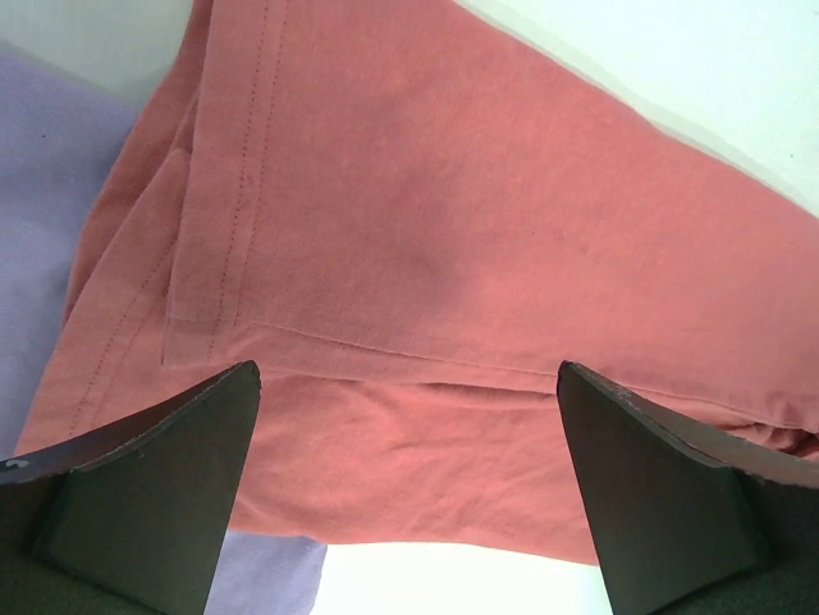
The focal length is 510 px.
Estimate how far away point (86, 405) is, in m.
0.18
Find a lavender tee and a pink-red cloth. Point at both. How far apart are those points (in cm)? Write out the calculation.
Lavender tee: pixel (39, 192), depth ~ 15.8 cm
Pink-red cloth: pixel (486, 256), depth ~ 21.4 cm
Offset in the image plane ~ 14.9 cm
Depth offset = 21.4 - 15.8 = 5.6 cm
Distance = sqrt(offset in the image plane**2 + depth offset**2) = sqrt(14.9**2 + 5.6**2) = 15.9 cm
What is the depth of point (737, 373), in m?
0.29
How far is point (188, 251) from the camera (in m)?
0.17
